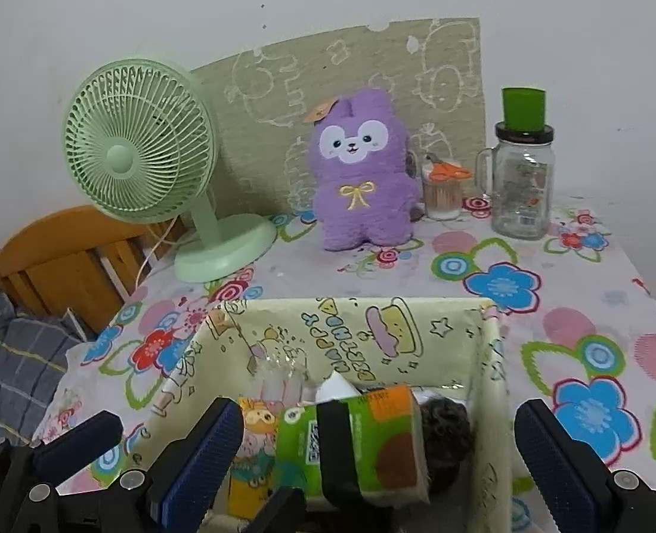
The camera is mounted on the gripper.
Camera distance of the surface at [648, 307] in centimeters? A rough figure will do. Write numbers in words.
=> twenty-seven centimetres
Camera distance of the surface at [391, 88] in centimeters? A rough figure will do. Write numbers in words.
=> forty-eight centimetres
Camera distance of the surface at [161, 117] in centimeters? A rough figure will do. Write numbers in words.
=> thirty-four centimetres
Camera distance of the surface at [313, 272] in centimeters? A rough figure will do. Write numbers in words.
=> forty-five centimetres
Camera distance of the surface at [566, 385] in centimeters? A rough figure will do. Write numbers in words.
=> twenty-four centimetres
Camera distance of the surface at [326, 153] in centimeters? A rough figure will do. Write numbers in words.
=> forty-six centimetres
